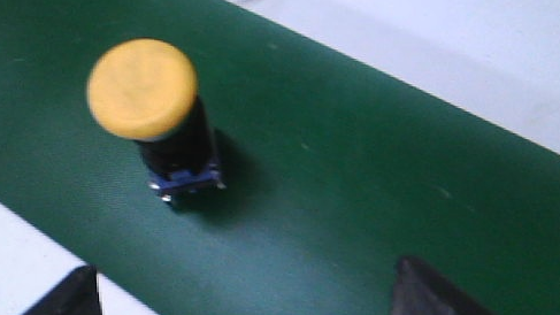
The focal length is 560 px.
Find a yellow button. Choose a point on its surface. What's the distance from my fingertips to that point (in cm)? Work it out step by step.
Where the fingertips would meet: pixel (256, 305), depth ≈ 11.7 cm
Yellow button: pixel (143, 83), depth ≈ 16.3 cm
Forward = object depth − fingertip depth = 16.3 − 11.7 = 4.6 cm
Right of the fingertips ≈ -3.1 cm
Down from the fingertips ≈ -5.1 cm
Total distance = √(forward² + right² + down²) = √(4.6² + (-3.1)² + (-5.1)²) = 7.5 cm
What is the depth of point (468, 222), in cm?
23.4
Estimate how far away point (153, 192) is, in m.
0.26
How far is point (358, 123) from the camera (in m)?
0.26
